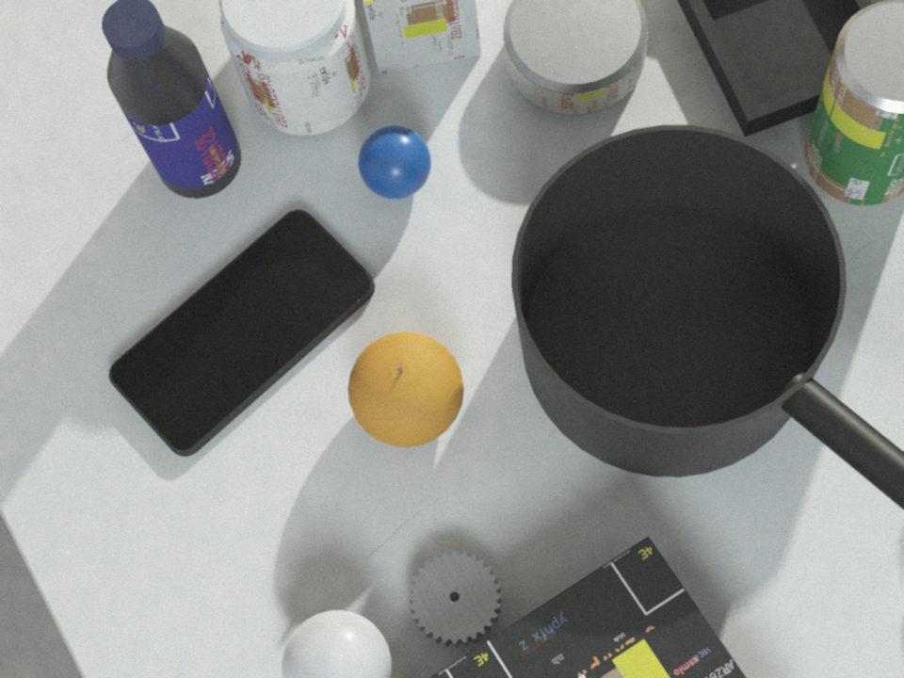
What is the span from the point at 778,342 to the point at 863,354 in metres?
0.048

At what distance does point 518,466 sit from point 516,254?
5.09 inches

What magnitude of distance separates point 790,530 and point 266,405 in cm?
30.0

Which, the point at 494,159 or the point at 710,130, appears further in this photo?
the point at 494,159

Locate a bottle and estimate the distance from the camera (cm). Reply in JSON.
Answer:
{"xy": [169, 101], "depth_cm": 83.7}

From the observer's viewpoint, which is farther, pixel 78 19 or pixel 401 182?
pixel 78 19

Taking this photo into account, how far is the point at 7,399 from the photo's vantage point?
0.909 meters

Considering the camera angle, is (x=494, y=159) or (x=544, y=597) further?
(x=494, y=159)

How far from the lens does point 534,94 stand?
93.3cm

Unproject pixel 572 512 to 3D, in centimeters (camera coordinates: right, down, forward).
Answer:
(6.6, 9.5, 86.3)

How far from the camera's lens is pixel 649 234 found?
0.911 meters

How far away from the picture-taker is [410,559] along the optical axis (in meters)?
0.861

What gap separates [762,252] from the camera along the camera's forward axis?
0.902 m

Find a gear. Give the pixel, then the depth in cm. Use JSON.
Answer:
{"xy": [448, 586], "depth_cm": 83.9}

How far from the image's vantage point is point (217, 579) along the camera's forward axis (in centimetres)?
86.5

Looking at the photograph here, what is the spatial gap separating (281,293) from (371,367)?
98 mm

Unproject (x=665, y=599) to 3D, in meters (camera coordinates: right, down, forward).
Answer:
(0.107, 0.131, 0.794)

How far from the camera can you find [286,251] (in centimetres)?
91.9

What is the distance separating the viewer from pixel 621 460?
85.1 centimetres
